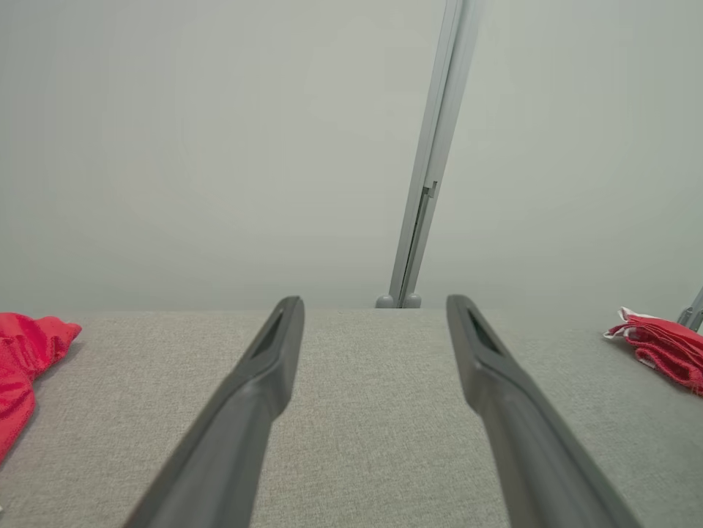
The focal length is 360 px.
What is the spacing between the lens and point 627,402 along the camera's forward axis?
1.159 feet

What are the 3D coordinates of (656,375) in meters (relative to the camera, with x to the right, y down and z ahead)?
(0.374, 0.138, 0.412)

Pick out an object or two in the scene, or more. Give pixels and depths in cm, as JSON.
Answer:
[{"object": "red garment", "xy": [695, 356], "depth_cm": 38.7}]

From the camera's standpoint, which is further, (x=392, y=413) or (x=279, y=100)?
(x=279, y=100)

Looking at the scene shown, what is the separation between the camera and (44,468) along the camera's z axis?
0.241 m

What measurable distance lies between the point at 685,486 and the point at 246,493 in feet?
1.251

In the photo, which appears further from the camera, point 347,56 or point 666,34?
point 666,34

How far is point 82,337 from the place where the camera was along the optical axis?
0.376 m

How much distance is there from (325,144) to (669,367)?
597mm

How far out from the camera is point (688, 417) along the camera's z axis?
344 mm

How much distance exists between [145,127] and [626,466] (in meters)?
0.729

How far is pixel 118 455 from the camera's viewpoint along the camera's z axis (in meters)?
0.254

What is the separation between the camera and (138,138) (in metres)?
0.584

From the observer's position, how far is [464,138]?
0.696 metres

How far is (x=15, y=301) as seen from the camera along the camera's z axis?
650mm

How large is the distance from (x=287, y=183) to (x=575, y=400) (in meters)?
0.540

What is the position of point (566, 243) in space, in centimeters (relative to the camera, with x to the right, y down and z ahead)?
(52.2, -4.9, 84.3)

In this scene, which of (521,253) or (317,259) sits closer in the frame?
(317,259)
